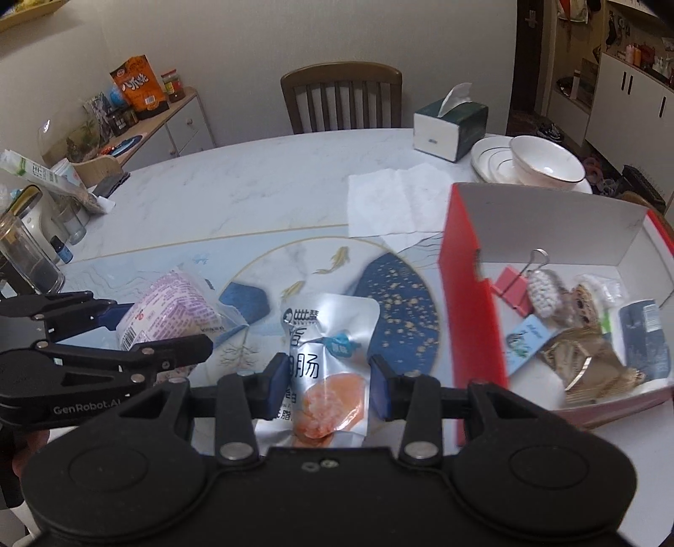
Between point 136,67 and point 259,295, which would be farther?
point 136,67

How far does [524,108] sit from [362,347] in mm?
3322

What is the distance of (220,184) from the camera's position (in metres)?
0.51

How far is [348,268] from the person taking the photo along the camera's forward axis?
354 millimetres

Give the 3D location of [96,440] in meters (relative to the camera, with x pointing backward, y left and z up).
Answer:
(-0.046, 0.049, -0.032)

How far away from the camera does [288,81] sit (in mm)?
976

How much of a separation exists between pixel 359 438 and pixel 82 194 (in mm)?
705

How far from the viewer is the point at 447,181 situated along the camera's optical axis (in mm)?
431

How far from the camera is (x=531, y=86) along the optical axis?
203.7cm

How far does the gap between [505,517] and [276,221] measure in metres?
0.42

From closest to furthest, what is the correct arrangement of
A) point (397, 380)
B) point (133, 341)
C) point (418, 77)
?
point (397, 380), point (133, 341), point (418, 77)

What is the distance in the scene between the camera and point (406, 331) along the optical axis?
0.972 ft

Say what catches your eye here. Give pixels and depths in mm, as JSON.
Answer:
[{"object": "silver pouch", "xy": [326, 336], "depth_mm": 141}, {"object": "red box", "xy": [468, 303], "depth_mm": 229}]

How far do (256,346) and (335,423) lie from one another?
0.20 meters

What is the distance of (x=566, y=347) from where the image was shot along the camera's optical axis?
0.22 meters

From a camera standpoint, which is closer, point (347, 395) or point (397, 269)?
point (347, 395)

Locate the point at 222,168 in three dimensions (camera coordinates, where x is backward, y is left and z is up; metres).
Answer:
(-0.551, 0.210, 0.230)

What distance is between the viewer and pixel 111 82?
0.83m
